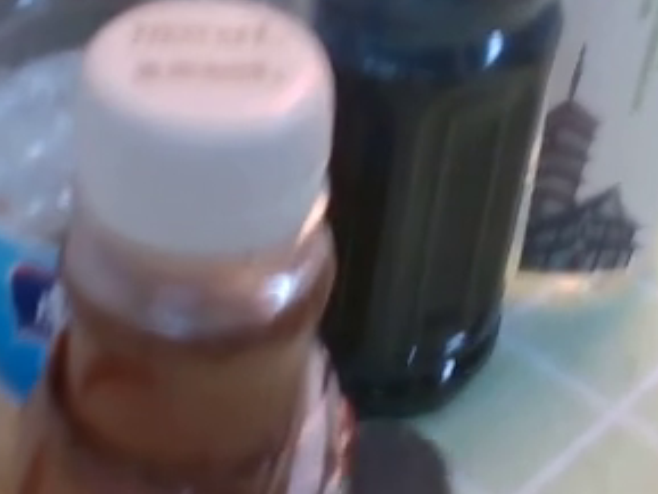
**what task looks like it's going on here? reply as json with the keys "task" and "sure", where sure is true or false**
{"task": "possibly reaching for or handling a bottle on a tiled surface", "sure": false}

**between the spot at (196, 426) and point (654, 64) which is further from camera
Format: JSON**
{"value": "point (654, 64)"}

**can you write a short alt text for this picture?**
a blurry close-up of two bottles, one with a whitish cap and one very dark, by pale tiles with a pagoda picture behind.

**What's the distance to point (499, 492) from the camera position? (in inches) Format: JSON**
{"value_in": 13.3}

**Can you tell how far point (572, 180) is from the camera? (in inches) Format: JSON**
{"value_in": 14.4}

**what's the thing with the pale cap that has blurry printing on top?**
it's a clear bottle that looks brownish or pinkish, though the shot is too blurry to tell what's in it.

